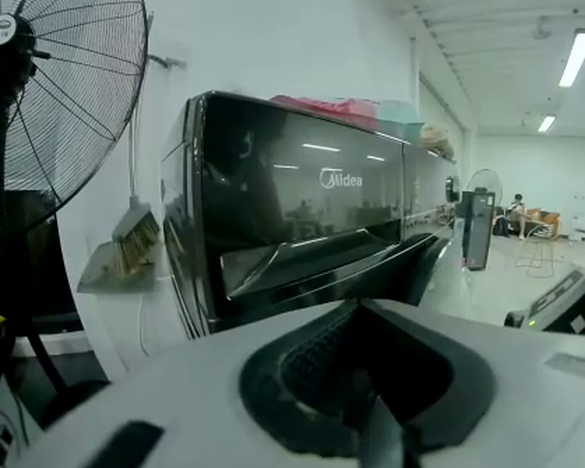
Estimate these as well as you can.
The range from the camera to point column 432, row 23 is 116.0 centimeters.
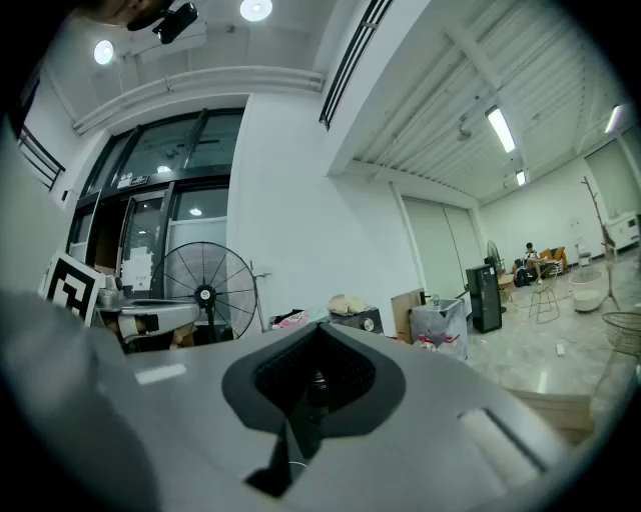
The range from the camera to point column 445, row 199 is 269.6 centimeters.
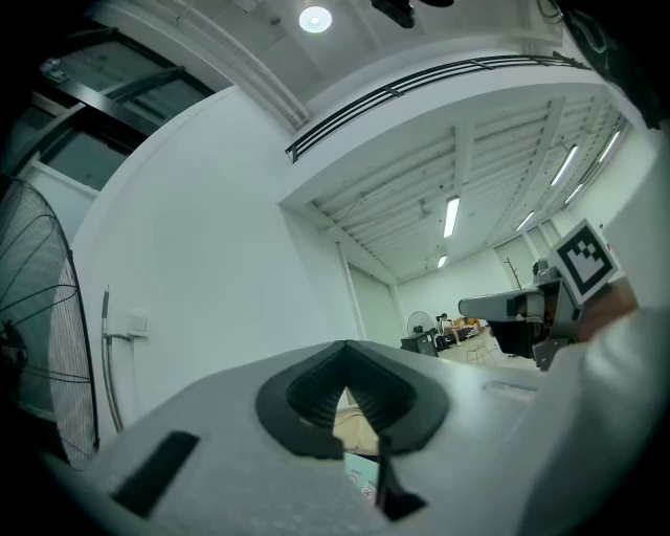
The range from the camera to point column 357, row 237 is 262.3 centimeters.
